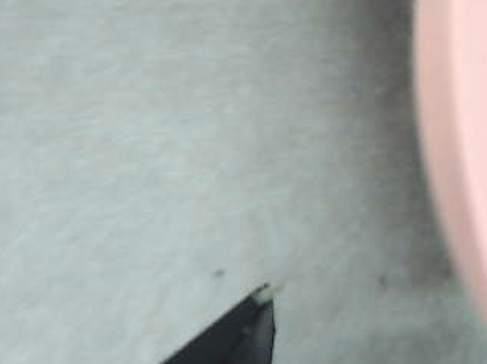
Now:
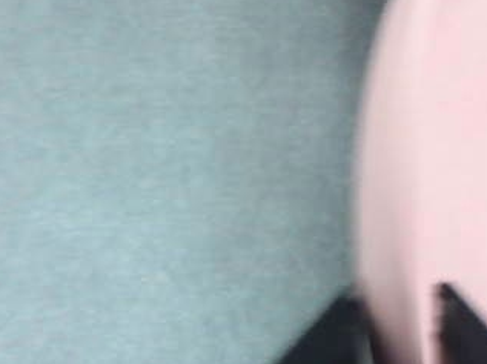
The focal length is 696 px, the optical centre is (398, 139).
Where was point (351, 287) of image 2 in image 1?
[382, 186]
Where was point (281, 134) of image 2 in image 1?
[321, 49]
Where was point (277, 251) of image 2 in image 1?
[316, 153]
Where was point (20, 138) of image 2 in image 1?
[86, 52]
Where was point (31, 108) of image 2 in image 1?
[96, 25]
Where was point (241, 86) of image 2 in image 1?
[286, 6]
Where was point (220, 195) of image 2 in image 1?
[266, 104]
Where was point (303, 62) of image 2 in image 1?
out of view
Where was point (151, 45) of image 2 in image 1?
out of view
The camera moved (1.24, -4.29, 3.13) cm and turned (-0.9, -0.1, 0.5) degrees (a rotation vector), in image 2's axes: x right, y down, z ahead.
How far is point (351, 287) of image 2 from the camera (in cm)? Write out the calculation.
In image 1: (382, 186)
Lens distortion: small
With the camera's turn undone = (382, 186) rotated by (0.9, 0.1, -0.5) degrees = (384, 175)
Parallax in y = 175 - 287 = -112 px
Pixels from centre = 175 - 139 = 36 px
Depth = (focal length * move down - pixels from centre * move ahead) / parallax = (696 * (-4.29) - 36 * 3.13) / (-112) = (-2985.84 - 112.68) / (-112) = -3098.52 / (-112) = 27.7 cm
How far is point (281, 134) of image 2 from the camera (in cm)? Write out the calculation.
In image 1: (321, 49)
Lens distortion: small
With the camera's turn undone = (321, 49) rotated by (0.9, 0.1, -0.5) degrees = (321, 39)
Parallax in y = 39 - 134 = -95 px
Pixels from centre = 39 - 139 = -100 px
Depth = (focal length * move down - pixels from centre * move ahead) / parallax = (696 * (-4.29) - (-100) * 3.13) / (-95) = (-2985.84 - (-313)) / (-95) = -2672.84 / (-95) = 28.1 cm
